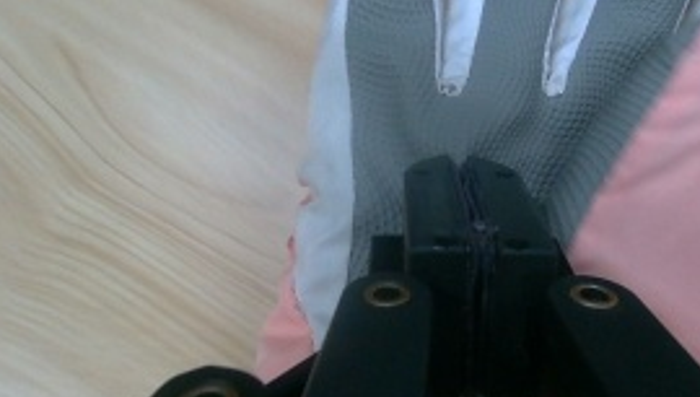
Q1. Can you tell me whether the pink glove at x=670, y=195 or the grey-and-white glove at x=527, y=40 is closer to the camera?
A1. pink glove

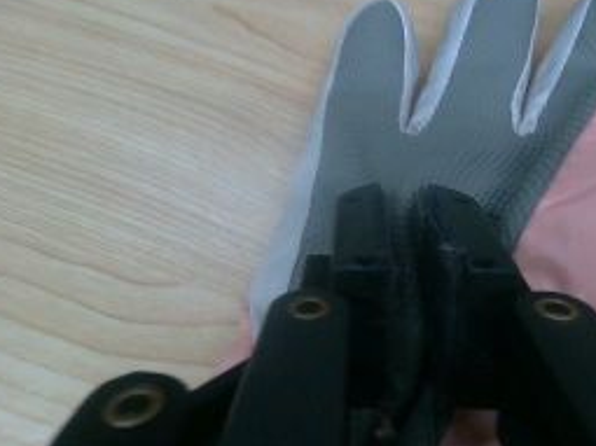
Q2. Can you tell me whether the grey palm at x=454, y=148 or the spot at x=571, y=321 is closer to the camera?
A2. spot at x=571, y=321

